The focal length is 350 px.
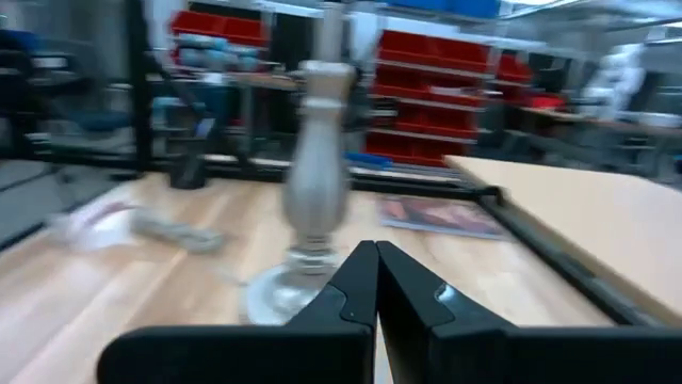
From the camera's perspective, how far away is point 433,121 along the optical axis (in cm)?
354.1

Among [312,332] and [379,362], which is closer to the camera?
[312,332]

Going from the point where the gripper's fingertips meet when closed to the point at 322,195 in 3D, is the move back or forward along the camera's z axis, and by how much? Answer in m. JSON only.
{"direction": "forward", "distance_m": 0.160}

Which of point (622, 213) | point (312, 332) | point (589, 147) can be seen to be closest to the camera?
point (312, 332)

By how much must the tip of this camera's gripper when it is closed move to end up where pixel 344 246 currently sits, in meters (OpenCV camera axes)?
(-0.008, 0.060, 0.401)

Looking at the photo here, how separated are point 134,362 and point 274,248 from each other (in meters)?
0.463

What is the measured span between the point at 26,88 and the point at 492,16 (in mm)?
3598

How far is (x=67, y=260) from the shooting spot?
40.7 cm

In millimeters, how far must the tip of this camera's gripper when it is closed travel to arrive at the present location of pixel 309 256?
198

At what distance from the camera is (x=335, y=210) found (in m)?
0.277

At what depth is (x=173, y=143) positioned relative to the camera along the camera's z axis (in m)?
0.643

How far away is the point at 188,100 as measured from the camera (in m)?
0.687

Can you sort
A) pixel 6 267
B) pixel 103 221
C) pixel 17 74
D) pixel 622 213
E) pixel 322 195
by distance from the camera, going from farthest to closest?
pixel 622 213 > pixel 17 74 > pixel 103 221 > pixel 6 267 > pixel 322 195

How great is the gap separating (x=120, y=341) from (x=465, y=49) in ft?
12.586

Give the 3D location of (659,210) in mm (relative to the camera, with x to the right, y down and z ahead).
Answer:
(759, 41, 818)

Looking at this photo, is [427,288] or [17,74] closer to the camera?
[427,288]

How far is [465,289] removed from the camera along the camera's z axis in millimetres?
434

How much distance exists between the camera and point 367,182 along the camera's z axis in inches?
30.15

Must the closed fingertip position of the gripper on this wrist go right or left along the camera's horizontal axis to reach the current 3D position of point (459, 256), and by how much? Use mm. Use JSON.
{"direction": "right", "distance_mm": 165}

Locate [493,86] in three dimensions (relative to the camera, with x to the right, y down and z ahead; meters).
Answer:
(1.533, -1.080, 3.477)

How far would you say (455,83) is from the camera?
3.472m

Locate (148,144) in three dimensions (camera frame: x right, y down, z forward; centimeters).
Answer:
(-40.3, -10.1, 70.9)

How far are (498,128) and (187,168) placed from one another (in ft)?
11.866

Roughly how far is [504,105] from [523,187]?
305.9 cm

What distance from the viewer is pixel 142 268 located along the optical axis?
40.9 cm

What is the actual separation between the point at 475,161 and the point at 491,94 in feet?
8.999
